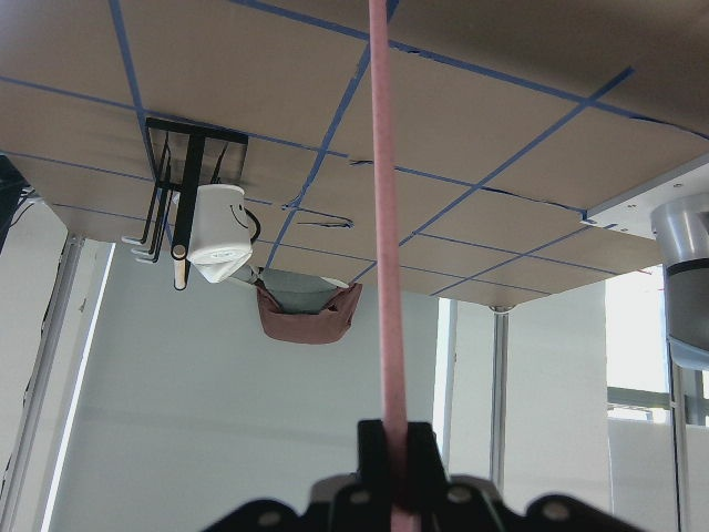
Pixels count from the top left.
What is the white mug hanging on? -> A black rack
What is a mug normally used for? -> Drinking hot drinks
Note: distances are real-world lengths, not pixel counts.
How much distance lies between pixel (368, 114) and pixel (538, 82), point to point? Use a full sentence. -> The distance separating pixel (368, 114) and pixel (538, 82) is roughly 0.192 meters.
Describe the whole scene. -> The view appears upside down, with a brown surface marked by a grid of blue tape across the top. A black rack with a white mug and a maroon and grey soft container are on the surface, and a shiny cylindrical object is at the right. A black gripper at the bottom holds a long pink stick, with pale walls or panels and a bright window behind.
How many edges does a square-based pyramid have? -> Eight
